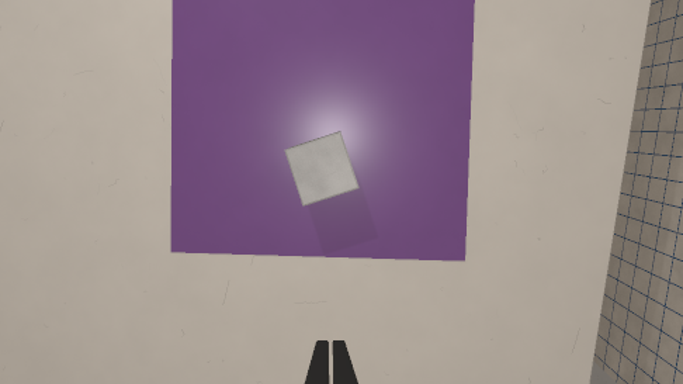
tcp to point (131,327) along the approach axis, how far
Measure in cm. Return JSON.

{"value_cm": 28.0}

how far from the block at (321,168) are the gripper tips right now
Measure in cm. Return JSON.

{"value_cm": 26.1}

how far do I still have to push forward to be even with point (65,142)
Measure in cm. Return JSON.

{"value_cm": 32.0}

Where's point (65,142) relative to the claw, left or right? Return JSON.

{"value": "left"}

